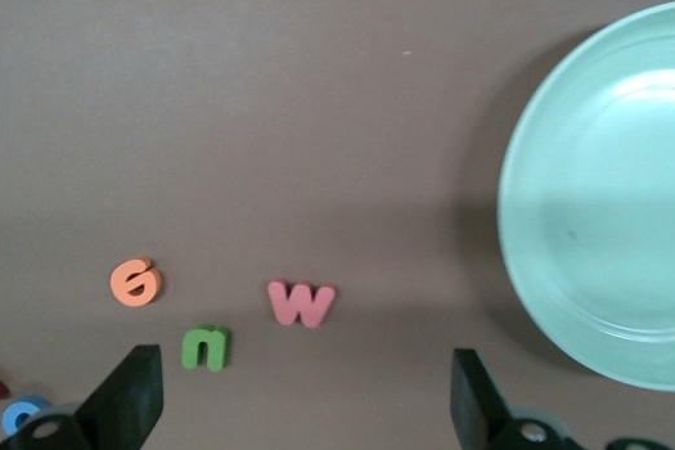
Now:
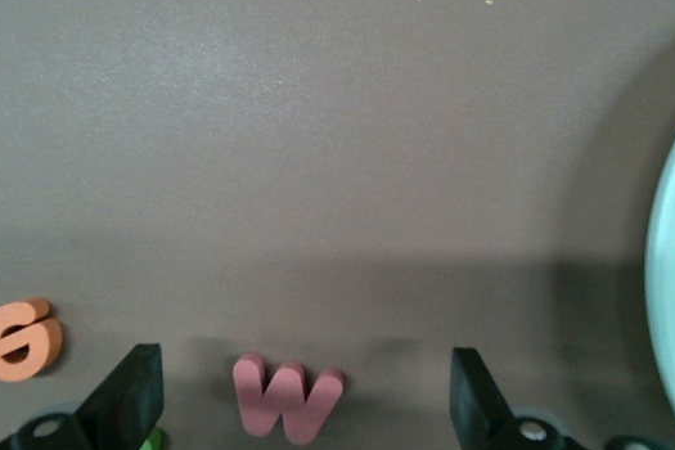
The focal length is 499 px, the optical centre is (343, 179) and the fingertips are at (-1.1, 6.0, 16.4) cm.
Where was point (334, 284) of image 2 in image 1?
[325, 233]
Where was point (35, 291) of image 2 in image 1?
[141, 252]
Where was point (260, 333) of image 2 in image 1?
[282, 265]
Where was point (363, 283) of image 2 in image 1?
[342, 229]
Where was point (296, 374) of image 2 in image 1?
[306, 288]
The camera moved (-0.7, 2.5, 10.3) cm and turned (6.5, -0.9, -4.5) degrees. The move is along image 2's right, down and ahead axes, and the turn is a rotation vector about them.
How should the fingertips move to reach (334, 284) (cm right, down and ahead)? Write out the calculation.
Same point in image 1: (325, 233)
Lens distortion: small
Without the rotation = (325, 233) rotated by (-6.5, 0.9, 4.5) degrees = (326, 290)
Shift in x = 326 − 334 = -8 px, too small to triangulate
Depth ≈ 16.7 cm
Right of the camera = (x − centre x) × depth ÷ focal length = (334 − 343) × 16.7 ÷ 499 = -0.3 cm
Down from the camera = (y − centre y) × depth ÷ focal length = (284 − 179) × 16.7 ÷ 499 = 3.5 cm
Offset = (right, down, depth) − fingertips = (-0.3, 3.5, 16.7) − (-1.1, 6.0, 16.4) = (0.8, -2.5, 0.3) cm
Would closing now pinch that exact spot? no
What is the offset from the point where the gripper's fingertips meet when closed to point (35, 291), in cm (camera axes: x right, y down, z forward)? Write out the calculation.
Same point in image 1: (141, 252)
Lens distortion: small
Without the rotation = (141, 252) rotated by (-6.5, 0.9, 4.5) degrees = (138, 294)
Shift in x = 138 − 35 = 103 px
Pixels from centre = 138 − 343 = -205 px
Depth = (focal length × move right − pixels from centre × move ahead) ÷ shift = (499 × (-0.7) − (-205) × 10.3) ÷ 103 = (-349.3 − (-2111.5)) ÷ 103 = 1762.2 ÷ 103 = 17.1 cm
Right of the camera ≈ -10.7 cm
Down from the camera ≈ 3.9 cm
Offset = (right, down, depth) − fingertips = (-10.7, 3.9, 17.1) − (-1.1, 6.0, 16.4) = (-9.6, -2.1, 0.7) cm
Would closing now pinch that exact spot? no
